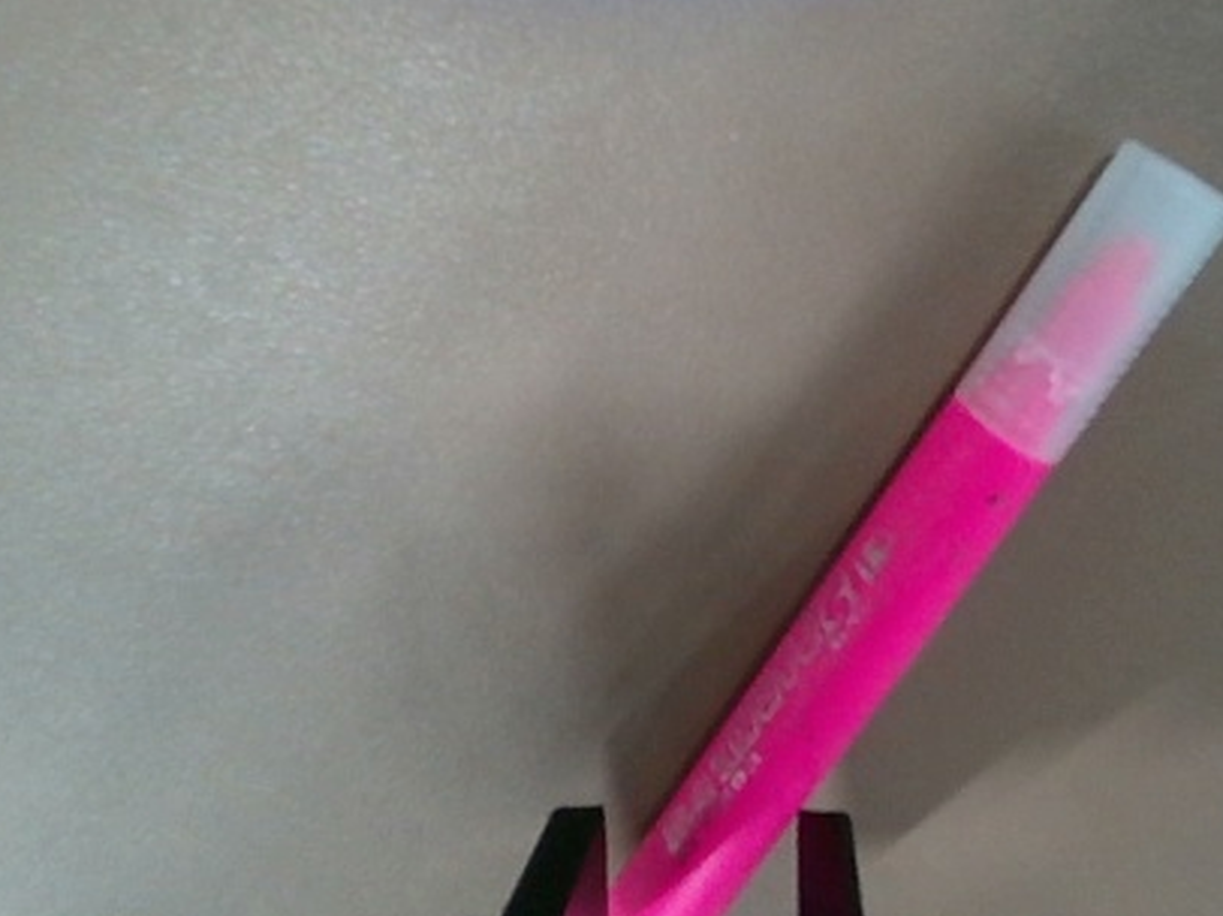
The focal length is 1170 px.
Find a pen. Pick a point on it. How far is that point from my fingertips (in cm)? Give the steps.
Where the fingertips would meet: at (708, 884), depth ≈ 16.4 cm
Pen: at (929, 577), depth ≈ 14.7 cm
Ahead = object depth - fingertip depth = 14.7 - 16.4 = -1.7 cm
Right of the fingertips ≈ 2.9 cm
Down from the fingertips ≈ -4.5 cm
Straight-line distance = √(ahead² + right² + down²) = √((-1.7)² + 2.9² + (-4.5)²) = 5.6 cm
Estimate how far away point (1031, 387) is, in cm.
14.1
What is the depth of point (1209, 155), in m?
0.14
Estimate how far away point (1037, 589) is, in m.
0.16
